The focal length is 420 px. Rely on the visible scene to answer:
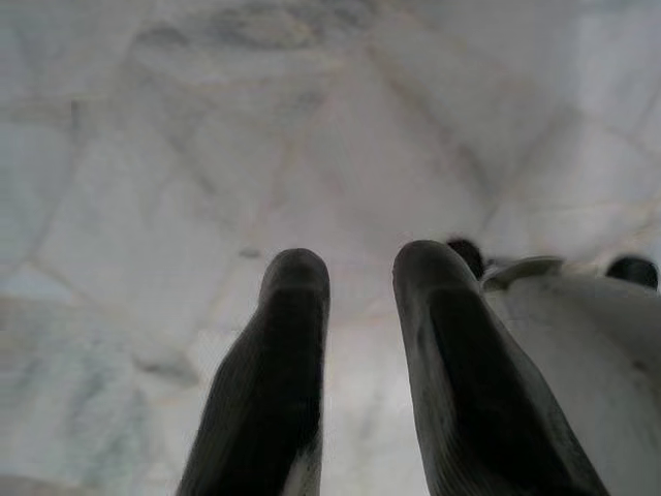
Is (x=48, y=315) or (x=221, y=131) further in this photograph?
(x=48, y=315)

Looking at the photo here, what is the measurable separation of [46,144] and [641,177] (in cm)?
106.2

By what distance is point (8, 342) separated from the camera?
0.807m

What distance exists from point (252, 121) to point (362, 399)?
1.578ft

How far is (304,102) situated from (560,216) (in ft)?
1.413

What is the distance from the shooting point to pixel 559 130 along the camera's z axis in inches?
24.69

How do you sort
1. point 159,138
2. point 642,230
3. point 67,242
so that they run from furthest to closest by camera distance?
point 67,242
point 159,138
point 642,230

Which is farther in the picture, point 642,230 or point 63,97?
point 63,97

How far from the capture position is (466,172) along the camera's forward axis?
64.0 cm

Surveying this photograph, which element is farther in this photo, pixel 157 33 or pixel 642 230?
pixel 157 33

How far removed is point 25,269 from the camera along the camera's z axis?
818mm

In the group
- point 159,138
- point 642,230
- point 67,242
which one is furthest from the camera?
point 67,242

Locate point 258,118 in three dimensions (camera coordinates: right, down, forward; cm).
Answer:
(-12.1, -20.6, 67.2)

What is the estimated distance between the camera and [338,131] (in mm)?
658

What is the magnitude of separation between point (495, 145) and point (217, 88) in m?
0.450

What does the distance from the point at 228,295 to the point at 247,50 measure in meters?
0.397

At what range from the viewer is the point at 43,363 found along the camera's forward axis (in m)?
0.788

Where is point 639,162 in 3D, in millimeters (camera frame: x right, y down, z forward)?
(454, -125, 619)

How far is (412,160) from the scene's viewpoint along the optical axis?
0.648 metres

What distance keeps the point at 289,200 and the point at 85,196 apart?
1.387ft

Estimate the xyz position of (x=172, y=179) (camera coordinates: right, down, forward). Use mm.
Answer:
(-270, -114, 704)

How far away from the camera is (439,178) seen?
64.5cm

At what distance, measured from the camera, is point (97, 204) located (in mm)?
777
